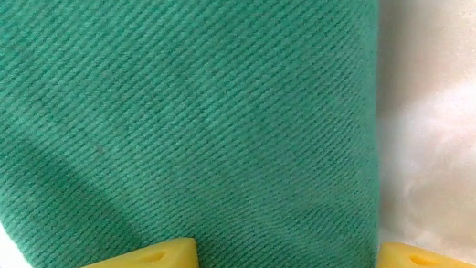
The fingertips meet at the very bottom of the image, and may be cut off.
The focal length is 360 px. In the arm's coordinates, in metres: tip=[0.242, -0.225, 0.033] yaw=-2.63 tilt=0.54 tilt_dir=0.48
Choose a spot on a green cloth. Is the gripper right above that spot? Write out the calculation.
Green cloth: pixel (187, 50)
Where the gripper would land: (289, 257)
Gap right in the picture ≈ -0.016 m
Gap up in the picture ≈ 0.055 m
Picture right, in the arm's axes = (cos(yaw), sin(yaw)) = (cos(-2.63), sin(-2.63)) = (-0.872, -0.490)
Picture up, in the arm's axes = (-sin(yaw), cos(yaw)) = (0.490, -0.872)
Move = gap right × picture right + gap up × picture up = -0.016 × (-0.872, -0.490) + 0.055 × (0.490, -0.872) = (0.041, -0.040) m
Goal = tip + move = (0.242, -0.225) + (0.041, -0.040) = (0.283, -0.265) m
Length of the move = √(0.041² + (-0.040)²) = 0.057 m
Lined up (within 0.02 m)? 0.057 ≥ 0.02, so no
